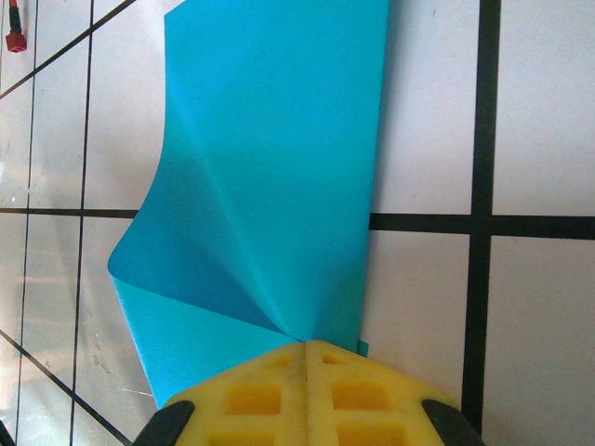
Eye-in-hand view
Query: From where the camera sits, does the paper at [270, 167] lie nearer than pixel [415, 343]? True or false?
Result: false
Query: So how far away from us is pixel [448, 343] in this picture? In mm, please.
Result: approximately 75 millimeters
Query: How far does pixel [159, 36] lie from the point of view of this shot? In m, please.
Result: approximately 0.152 meters
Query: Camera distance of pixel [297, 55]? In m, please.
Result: approximately 0.097 meters
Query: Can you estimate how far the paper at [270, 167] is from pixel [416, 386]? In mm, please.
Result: approximately 65 millimeters
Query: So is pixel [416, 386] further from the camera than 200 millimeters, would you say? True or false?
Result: false
